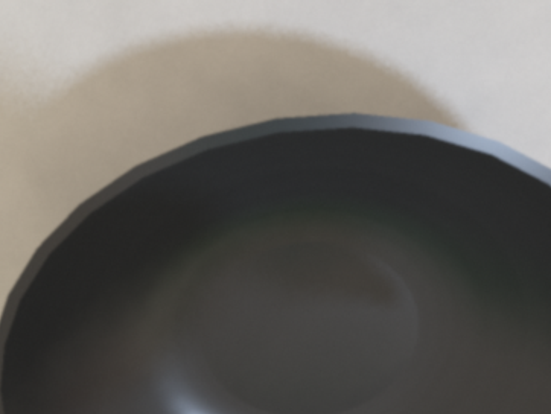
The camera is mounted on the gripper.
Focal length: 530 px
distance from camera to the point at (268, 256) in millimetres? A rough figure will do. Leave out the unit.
172
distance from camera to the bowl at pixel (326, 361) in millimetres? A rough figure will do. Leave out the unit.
191
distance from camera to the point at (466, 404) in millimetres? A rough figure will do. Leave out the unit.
190
